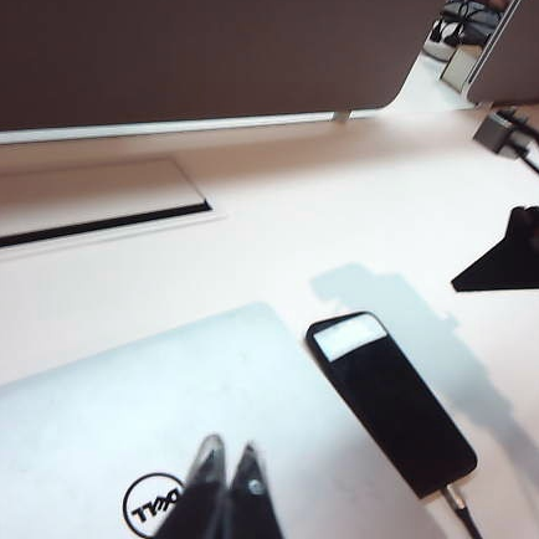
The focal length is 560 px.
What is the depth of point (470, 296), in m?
0.627
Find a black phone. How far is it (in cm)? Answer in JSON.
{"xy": [354, 349], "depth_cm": 49.4}
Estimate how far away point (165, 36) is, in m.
0.562
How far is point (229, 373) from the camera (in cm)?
42.1
